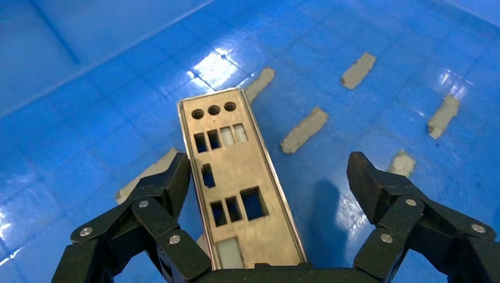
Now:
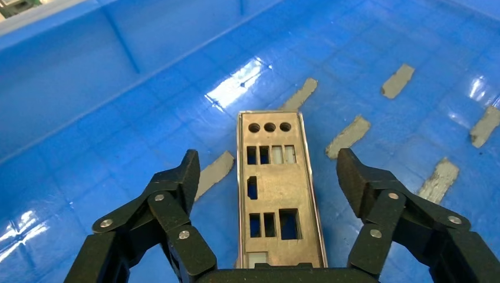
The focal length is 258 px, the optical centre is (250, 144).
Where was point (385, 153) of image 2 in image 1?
[343, 147]
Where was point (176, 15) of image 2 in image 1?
out of view
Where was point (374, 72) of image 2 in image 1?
[335, 61]
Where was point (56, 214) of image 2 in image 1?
out of view
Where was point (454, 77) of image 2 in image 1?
[415, 66]
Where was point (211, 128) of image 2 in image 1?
[158, 123]
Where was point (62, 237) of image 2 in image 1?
out of view
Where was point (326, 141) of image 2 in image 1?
[281, 135]
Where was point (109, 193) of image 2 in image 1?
[38, 199]
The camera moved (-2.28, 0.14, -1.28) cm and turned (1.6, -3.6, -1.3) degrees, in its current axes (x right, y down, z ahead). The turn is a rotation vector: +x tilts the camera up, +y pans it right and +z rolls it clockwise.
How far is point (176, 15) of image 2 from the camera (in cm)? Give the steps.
In image 1: out of view, so can't triangulate
Depth by eye: about 20.1 cm
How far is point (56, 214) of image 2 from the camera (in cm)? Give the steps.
In image 1: out of view, so can't triangulate
Depth by eye: about 16.1 cm
